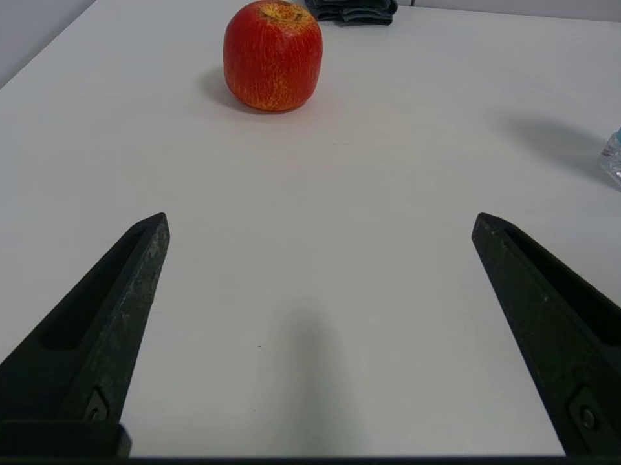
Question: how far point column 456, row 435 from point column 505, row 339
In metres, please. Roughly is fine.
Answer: 0.06

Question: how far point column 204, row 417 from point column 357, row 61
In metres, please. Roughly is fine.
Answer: 0.38

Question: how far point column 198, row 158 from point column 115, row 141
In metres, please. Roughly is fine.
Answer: 0.07

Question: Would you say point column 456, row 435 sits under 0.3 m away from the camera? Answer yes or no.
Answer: yes

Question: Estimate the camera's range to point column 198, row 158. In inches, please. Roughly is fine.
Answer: 12

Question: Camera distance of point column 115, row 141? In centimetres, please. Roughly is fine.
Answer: 31

